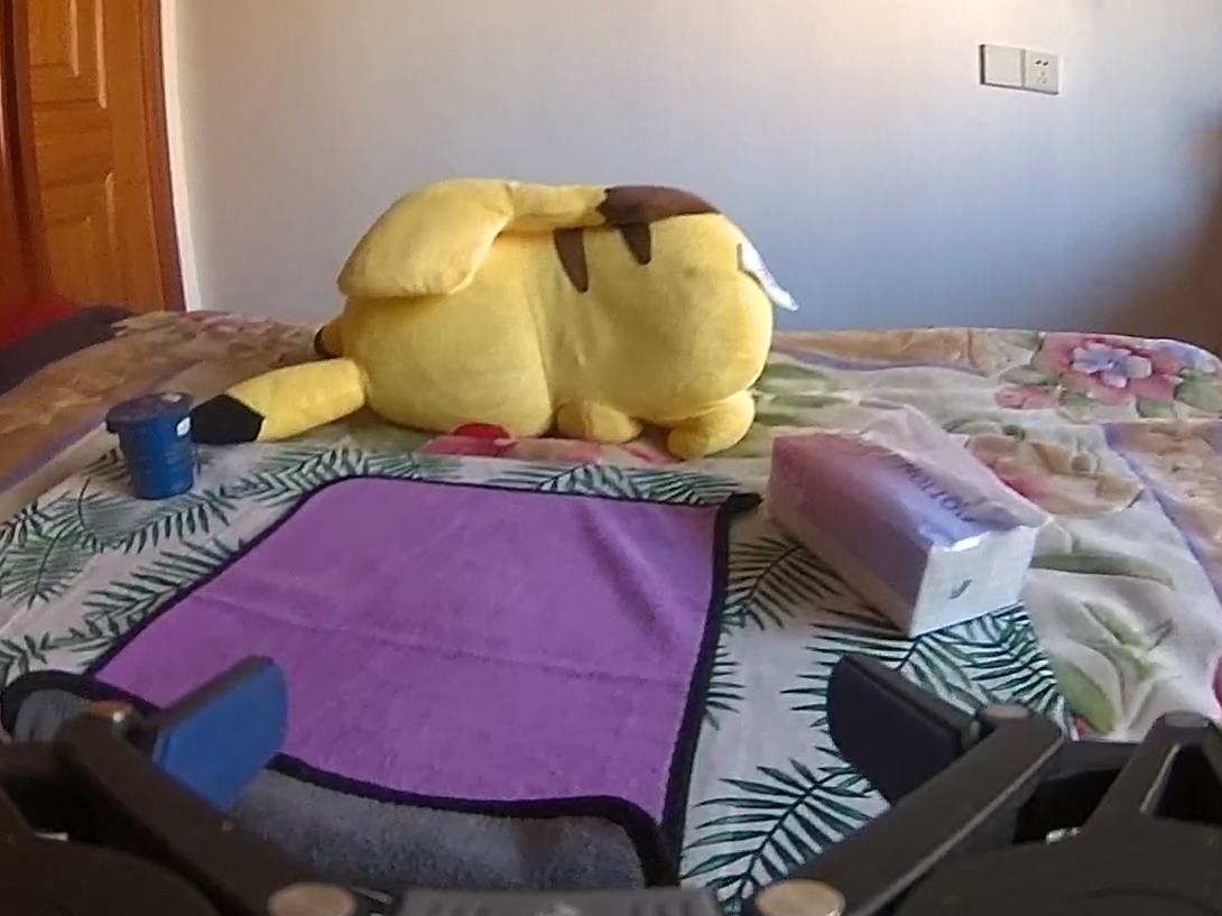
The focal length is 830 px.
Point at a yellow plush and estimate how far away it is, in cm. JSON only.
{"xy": [515, 306], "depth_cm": 68.7}
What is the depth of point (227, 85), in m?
1.732
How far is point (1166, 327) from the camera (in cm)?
141.2
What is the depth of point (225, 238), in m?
1.897
